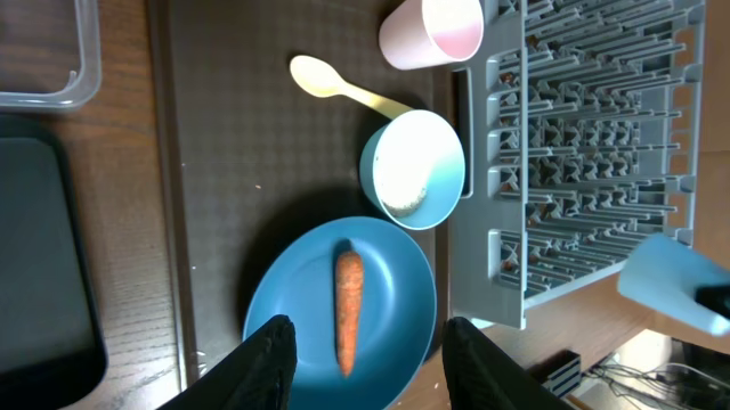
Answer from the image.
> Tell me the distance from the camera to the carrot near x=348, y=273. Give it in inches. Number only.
14.1
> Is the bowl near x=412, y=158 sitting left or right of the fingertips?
right
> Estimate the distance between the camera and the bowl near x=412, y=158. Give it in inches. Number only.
16.1
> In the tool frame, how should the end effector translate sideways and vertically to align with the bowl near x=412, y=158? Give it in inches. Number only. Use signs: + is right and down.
1.9, 2.4
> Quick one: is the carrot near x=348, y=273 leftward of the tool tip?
yes
